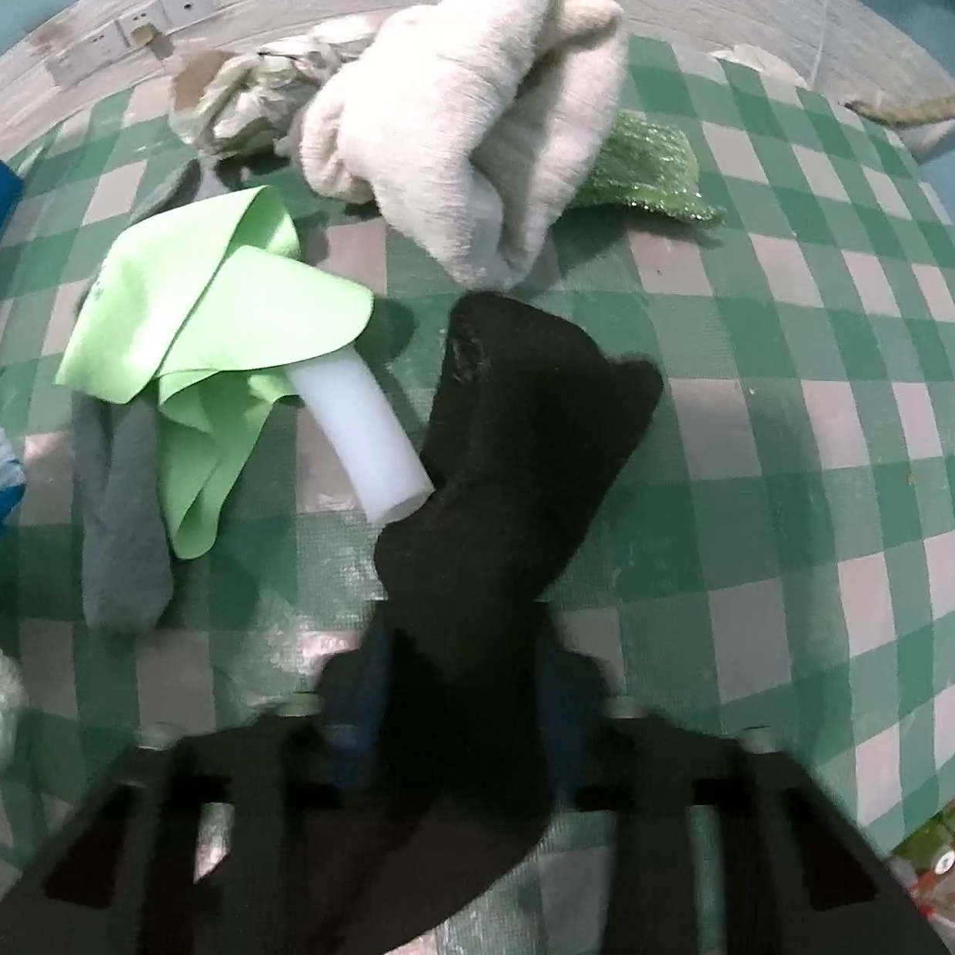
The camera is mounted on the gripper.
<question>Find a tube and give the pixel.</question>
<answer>column 366, row 439</answer>
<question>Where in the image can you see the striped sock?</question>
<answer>Not in this picture.</answer>
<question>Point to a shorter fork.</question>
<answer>Not in view.</answer>
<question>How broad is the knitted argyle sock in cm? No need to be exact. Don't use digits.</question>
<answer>Not in the image.</answer>
